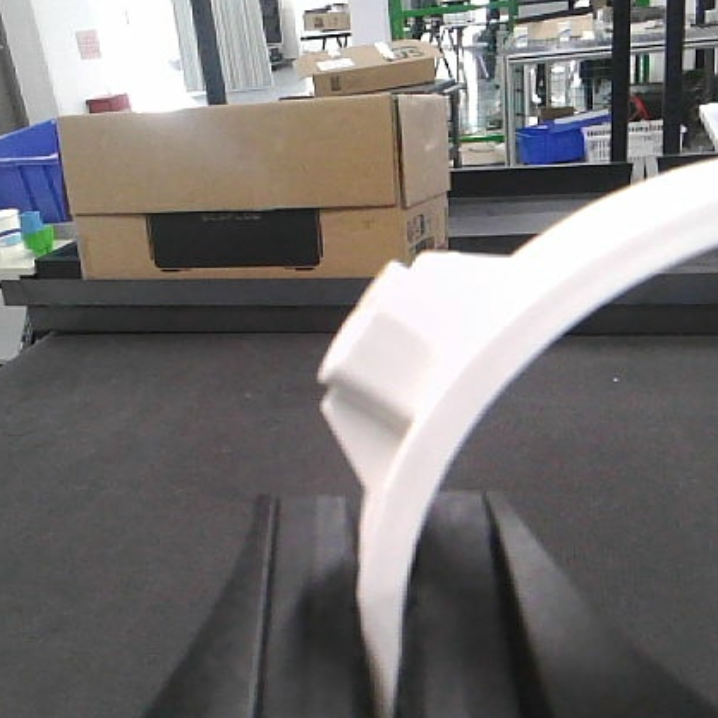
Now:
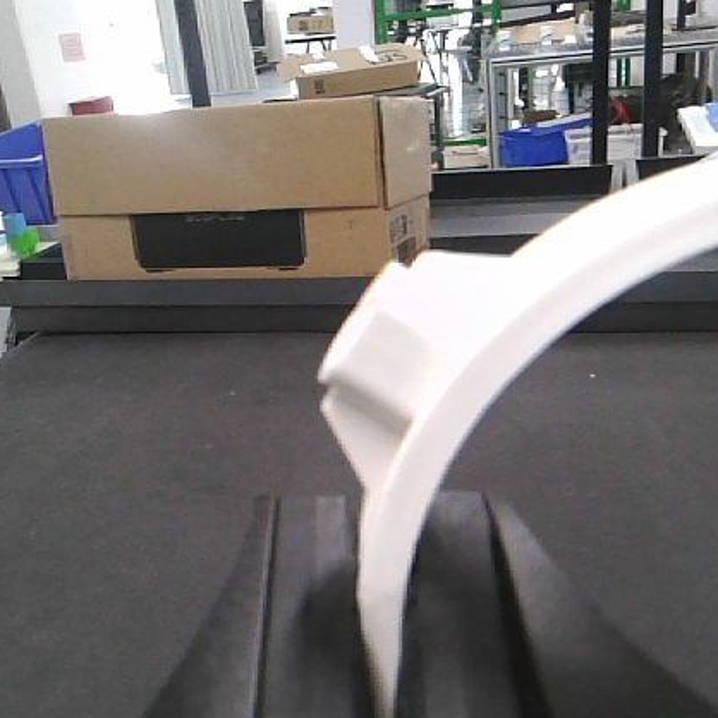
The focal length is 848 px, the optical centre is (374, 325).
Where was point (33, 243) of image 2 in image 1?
[49, 241]
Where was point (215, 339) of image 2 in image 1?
[231, 339]
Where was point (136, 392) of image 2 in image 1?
[151, 393]
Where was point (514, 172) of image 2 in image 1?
[531, 170]
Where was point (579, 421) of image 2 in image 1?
[602, 426]
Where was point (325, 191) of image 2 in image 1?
[342, 190]
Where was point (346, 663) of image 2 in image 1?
on the gripper
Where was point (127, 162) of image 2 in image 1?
[143, 160]
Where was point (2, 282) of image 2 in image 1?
[18, 281]
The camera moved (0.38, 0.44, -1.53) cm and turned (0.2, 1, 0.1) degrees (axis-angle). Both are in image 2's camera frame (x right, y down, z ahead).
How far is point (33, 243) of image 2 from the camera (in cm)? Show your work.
Match in image 1: (49, 241)
Lens distortion: small
Without the rotation = (49, 241) rotated by (-0.2, -1, -0.1) degrees = (32, 244)
Shift in x = 32 - 33 = -1 px, too small to triangulate
Depth by eye ≈ 171.0 cm
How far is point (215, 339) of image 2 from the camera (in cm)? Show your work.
Match in image 1: (231, 339)
Lens distortion: small
Without the rotation = (231, 339) rotated by (-0.2, -1, -0.1) degrees = (216, 342)
Shift in y = 342 - 339 = 3 px, too small to triangulate
Depth by eye ≈ 110.7 cm
